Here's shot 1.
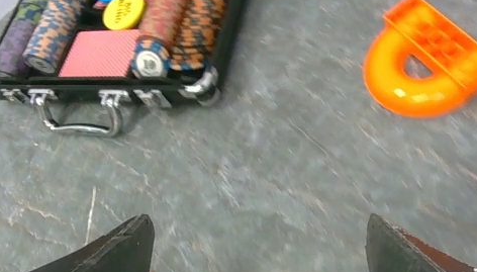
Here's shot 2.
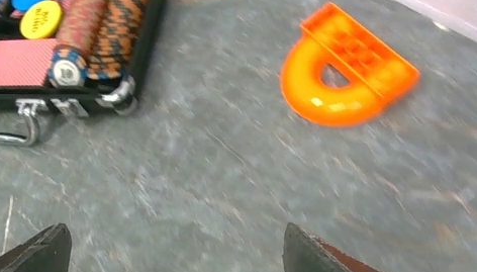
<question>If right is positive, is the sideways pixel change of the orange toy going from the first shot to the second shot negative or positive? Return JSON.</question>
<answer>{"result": "negative"}</answer>
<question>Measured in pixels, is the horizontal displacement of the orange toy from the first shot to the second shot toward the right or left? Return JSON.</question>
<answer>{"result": "left"}</answer>
